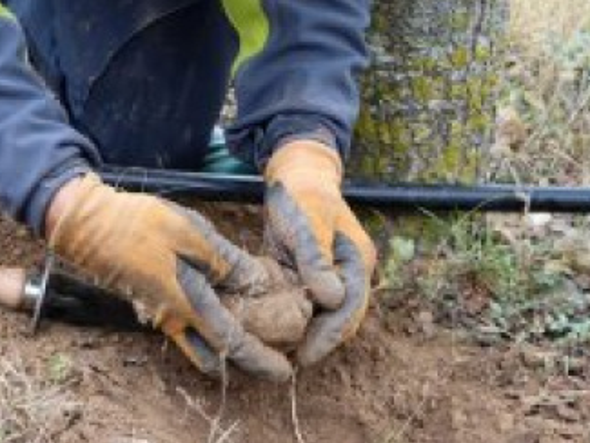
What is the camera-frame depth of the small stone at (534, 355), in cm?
221.7
